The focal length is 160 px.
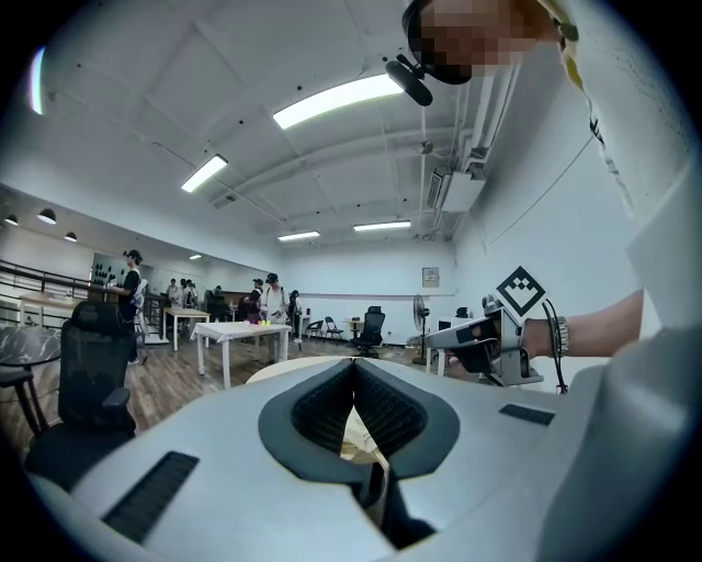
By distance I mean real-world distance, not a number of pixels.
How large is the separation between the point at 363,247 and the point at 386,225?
2077 millimetres

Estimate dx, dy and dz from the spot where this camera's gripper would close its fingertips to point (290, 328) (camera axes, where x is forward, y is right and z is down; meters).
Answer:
(2.851, -1.145, 0.878)

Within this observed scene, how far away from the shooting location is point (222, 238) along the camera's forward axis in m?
4.416

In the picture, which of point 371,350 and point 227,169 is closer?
point 227,169

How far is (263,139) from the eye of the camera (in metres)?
2.371

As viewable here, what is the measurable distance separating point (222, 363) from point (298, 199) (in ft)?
14.172

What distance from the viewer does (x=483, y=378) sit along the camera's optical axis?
2.296 metres

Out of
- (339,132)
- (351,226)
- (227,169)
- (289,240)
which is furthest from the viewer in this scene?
(289,240)

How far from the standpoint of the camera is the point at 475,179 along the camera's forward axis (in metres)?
2.031

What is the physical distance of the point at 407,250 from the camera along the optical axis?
5.441 meters

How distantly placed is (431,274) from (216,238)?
6.918 metres

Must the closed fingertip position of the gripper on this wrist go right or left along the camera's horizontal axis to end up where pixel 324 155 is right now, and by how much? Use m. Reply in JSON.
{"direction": "left", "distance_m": 0.516}

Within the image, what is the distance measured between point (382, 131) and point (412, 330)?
5.276 meters

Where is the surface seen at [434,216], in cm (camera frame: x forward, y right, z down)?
(428.6, 242.1, -180.1)

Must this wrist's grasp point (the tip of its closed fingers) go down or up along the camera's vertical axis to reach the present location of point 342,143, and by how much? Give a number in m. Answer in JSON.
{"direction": "up", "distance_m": 2.440}

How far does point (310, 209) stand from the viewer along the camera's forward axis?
4561 millimetres

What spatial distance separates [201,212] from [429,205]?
601.9 centimetres

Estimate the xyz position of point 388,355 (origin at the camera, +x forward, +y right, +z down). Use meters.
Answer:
(4.262, 1.056, 2.080)

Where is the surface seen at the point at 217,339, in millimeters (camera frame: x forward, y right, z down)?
(1703, -1681, 765)

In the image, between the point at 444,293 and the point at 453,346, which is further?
the point at 444,293

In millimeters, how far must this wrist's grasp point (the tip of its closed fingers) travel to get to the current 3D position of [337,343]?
5872

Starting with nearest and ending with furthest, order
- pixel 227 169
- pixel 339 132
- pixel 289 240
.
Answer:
pixel 339 132, pixel 227 169, pixel 289 240

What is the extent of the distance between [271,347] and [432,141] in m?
4.944

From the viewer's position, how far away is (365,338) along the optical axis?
403.5cm

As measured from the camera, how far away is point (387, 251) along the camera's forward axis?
5.655 meters

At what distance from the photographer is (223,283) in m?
5.908

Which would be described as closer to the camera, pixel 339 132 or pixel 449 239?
pixel 339 132
